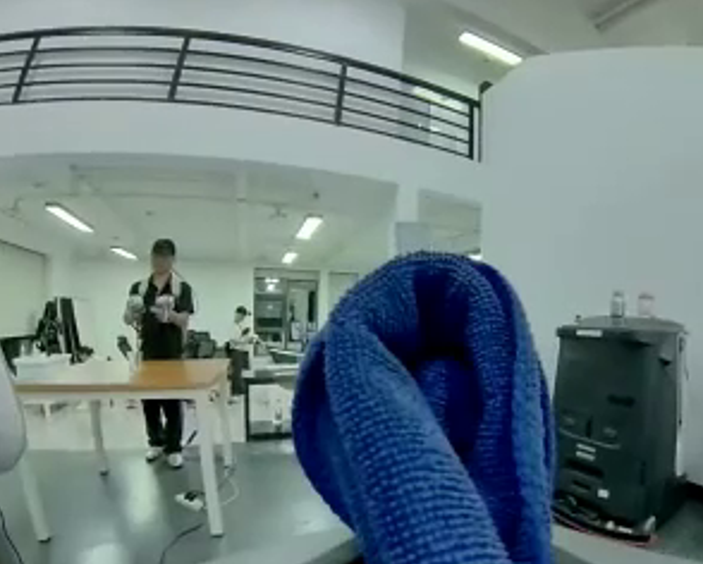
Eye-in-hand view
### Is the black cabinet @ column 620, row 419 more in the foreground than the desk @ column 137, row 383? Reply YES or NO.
YES

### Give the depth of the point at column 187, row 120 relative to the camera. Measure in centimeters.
312

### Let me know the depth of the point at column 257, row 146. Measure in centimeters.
326

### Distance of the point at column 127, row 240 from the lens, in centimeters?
592

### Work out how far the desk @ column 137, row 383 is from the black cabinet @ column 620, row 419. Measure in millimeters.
2165

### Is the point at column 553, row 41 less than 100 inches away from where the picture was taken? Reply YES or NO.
NO

